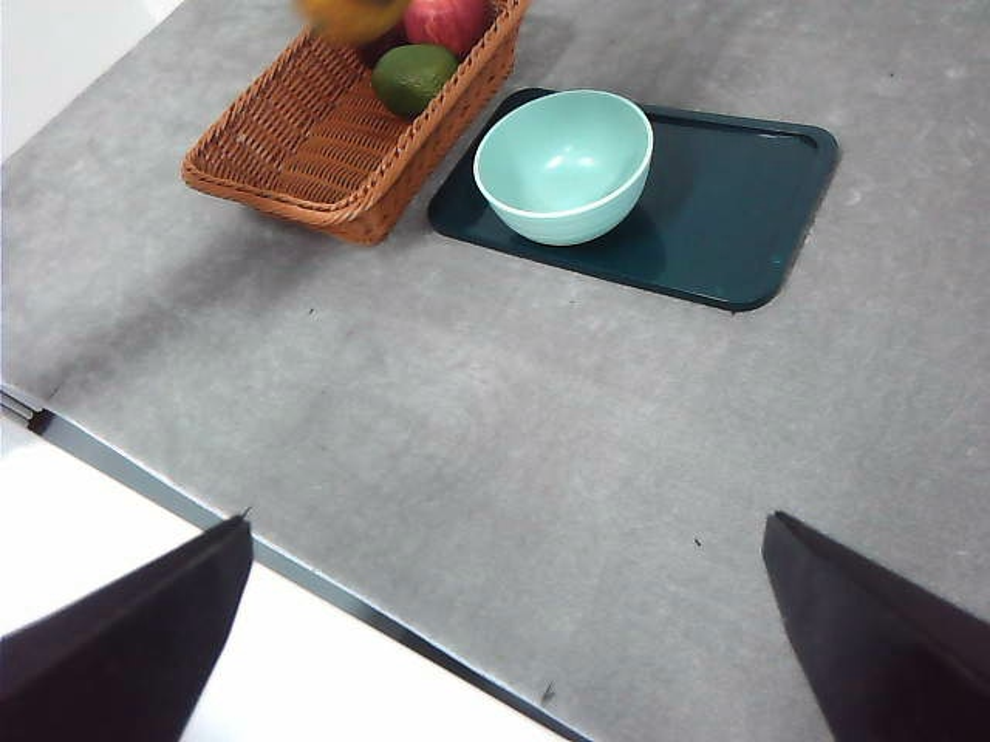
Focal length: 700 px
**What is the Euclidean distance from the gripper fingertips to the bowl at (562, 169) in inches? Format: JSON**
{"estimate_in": 17.0}

